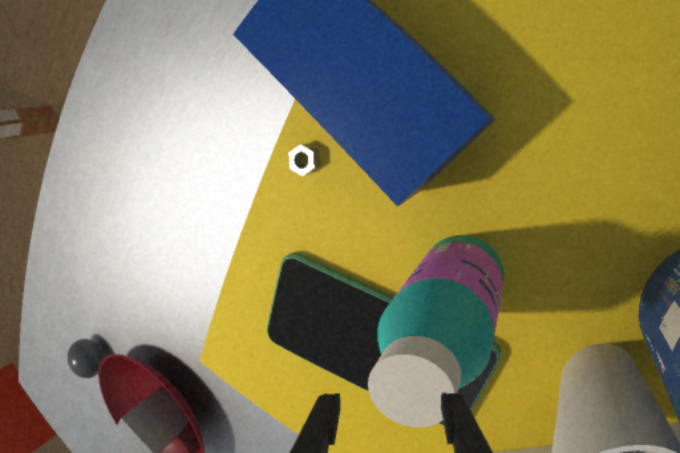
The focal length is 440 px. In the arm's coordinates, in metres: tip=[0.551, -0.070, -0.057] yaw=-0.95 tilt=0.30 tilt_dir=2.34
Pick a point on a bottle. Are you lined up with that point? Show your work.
Bottle: pixel (437, 331)
Where the gripper would land: (409, 363)
Error right in the picture ≈ 0.006 m
Error up in the picture ≈ 0.003 m
Picture right, in the arm's axes = (cos(yaw), sin(yaw)) = (cos(-0.95), sin(-0.95)) = (0.582, -0.813)
Picture up, in the arm's axes = (-sin(yaw), cos(yaw)) = (0.813, 0.582)
Move = error right × picture right + error up × picture up = 0.006 × (0.582, -0.813) + 0.003 × (0.813, 0.582) = (0.006, -0.003) m
Target = tip + move = (0.551, -0.070) + (0.006, -0.003) = (0.557, -0.073) m
Distance to move = √(0.006² + (-0.003)²) = 0.007 m
Lined up (within 0.02 m)? 0.007 < 0.02, so yes
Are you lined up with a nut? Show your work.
Nut: pixel (296, 160)
Where the gripper would land: (409, 363)
Error right in the picture ≈ -0.099 m
Error up in the picture ≈ 0.051 m
Picture right, in the arm's axes = (cos(yaw), sin(yaw)) = (cos(-0.95), sin(-0.95)) = (0.582, -0.813)
Picture up, in the arm's axes = (-sin(yaw), cos(yaw)) = (0.813, 0.582)
Move = error right × picture right + error up × picture up = -0.099 × (0.582, -0.813) + 0.051 × (0.813, 0.582) = (-0.016, 0.110) m
Target = tip + move = (0.551, -0.070) + (-0.016, 0.110) = (0.535, 0.040) m
Distance to move = √((-0.016)² + 0.110²) = 0.111 m
Lined up (within 0.02 m)? 0.111 ≥ 0.02, so no
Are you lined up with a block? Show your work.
Block: pixel (361, 76)
Where the gripper would land: (409, 363)
Error right in the picture ≈ -0.043 m
Error up in the picture ≈ 0.095 m
Picture right, in the arm's axes = (cos(yaw), sin(yaw)) = (cos(-0.95), sin(-0.95)) = (0.582, -0.813)
Picture up, in the arm's axes = (-sin(yaw), cos(yaw)) = (0.813, 0.582)
Move = error right × picture right + error up × picture up = -0.043 × (0.582, -0.813) + 0.095 × (0.813, 0.582) = (0.052, 0.090) m
Target = tip + move = (0.551, -0.070) + (0.052, 0.090) = (0.603, 0.020) m
Distance to move = √(0.052² + 0.090²) = 0.104 m
Lined up (within 0.02 m)? 0.104 ≥ 0.02, so no
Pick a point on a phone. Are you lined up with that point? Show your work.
Phone: pixel (339, 323)
Where the gripper would land: (409, 363)
Error right in the picture ≈ -0.073 m
Error up in the picture ≈ -0.049 m (measured in the arm's xy plane; from this camera angle, the point appears above the landing spot)
Picture right, in the arm's axes = (cos(yaw), sin(yaw)) = (cos(-0.95), sin(-0.95)) = (0.582, -0.813)
Picture up, in the arm's axes = (-sin(yaw), cos(yaw)) = (0.813, 0.582)
Move = error right × picture right + error up × picture up = -0.073 × (0.582, -0.813) + (-0.049) × (0.813, 0.582) = (-0.082, 0.031) m
Target = tip + move = (0.551, -0.070) + (-0.082, 0.031) = (0.469, -0.039) m
Distance to move = √((-0.082)² + 0.031²) = 0.088 m
Lined up (within 0.02 m)? 0.088 ≥ 0.02, so no
